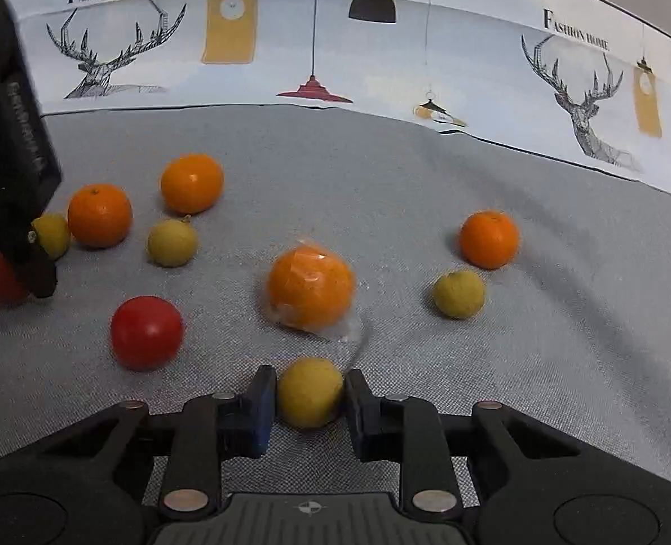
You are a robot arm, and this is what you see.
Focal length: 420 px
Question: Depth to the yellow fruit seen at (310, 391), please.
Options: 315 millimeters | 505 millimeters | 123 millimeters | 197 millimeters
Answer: 123 millimeters

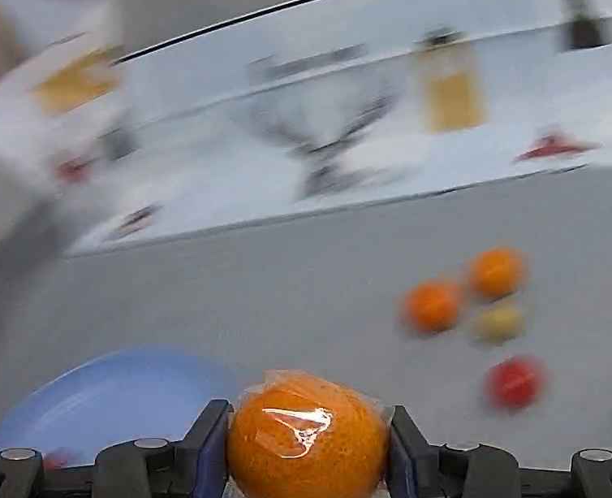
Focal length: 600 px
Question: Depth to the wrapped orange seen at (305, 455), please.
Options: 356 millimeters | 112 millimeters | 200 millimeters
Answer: 112 millimeters

